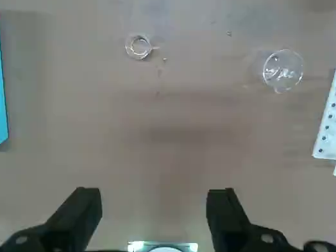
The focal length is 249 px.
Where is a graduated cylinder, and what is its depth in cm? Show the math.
Position in the image: (282, 70)
Edges: (268, 85), (298, 54)
Size in the image = √((298 − 268)² + (85 − 54)²) = 43 px
Physical size ≈ 9.2 cm
Depth = focal length × physical size ÷ size in the image = 249 × 9.2 ÷ 43 = 53.3 cm
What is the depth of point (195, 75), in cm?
56.9
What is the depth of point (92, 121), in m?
0.606
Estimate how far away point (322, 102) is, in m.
0.579
